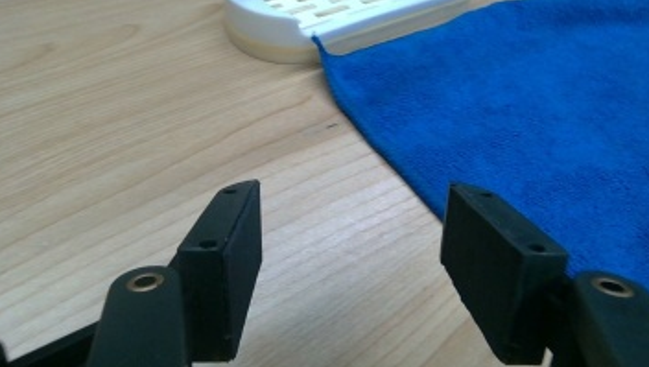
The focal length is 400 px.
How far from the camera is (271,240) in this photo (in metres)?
0.141

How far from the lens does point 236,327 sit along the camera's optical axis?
0.077 meters

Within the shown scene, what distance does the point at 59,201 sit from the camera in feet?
0.462

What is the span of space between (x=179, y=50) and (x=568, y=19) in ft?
0.775

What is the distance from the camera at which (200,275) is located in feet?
0.231

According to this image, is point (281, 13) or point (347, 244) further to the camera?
point (281, 13)

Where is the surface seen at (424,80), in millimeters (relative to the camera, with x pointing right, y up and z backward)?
(50, 51, -202)

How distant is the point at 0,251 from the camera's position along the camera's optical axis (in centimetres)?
12.7

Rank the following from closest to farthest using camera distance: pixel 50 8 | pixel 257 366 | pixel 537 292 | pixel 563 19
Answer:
pixel 537 292, pixel 257 366, pixel 50 8, pixel 563 19

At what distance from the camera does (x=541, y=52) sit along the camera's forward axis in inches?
9.14

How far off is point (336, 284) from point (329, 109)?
86 mm

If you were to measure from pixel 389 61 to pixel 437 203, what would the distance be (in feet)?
0.278

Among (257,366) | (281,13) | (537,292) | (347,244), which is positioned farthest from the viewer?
(281,13)

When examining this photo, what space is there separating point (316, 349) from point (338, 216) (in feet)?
0.160

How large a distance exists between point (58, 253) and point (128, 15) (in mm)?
147

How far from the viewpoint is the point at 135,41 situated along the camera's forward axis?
20.3 cm

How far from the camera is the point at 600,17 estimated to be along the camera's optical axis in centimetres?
26.1

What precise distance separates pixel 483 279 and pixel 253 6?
0.162 metres

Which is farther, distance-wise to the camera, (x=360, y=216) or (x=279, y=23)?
(x=279, y=23)

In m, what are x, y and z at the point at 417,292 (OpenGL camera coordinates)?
(0.031, -0.037, -0.134)

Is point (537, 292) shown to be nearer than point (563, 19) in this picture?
Yes

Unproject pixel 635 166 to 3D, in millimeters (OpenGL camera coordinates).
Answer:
(140, 7, -183)

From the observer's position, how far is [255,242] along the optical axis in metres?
0.097
